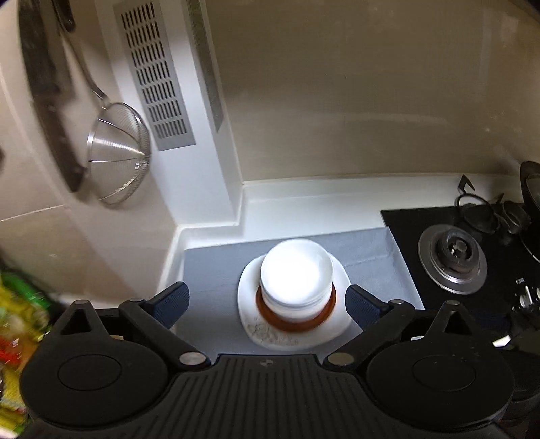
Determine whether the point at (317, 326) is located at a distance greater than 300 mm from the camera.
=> yes
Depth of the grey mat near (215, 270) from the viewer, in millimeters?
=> 544 mm
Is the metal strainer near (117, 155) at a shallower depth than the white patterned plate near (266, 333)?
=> yes
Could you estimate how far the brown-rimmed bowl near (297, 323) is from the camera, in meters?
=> 0.432 m
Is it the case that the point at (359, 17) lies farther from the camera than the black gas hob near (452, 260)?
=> no
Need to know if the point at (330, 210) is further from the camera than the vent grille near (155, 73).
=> yes
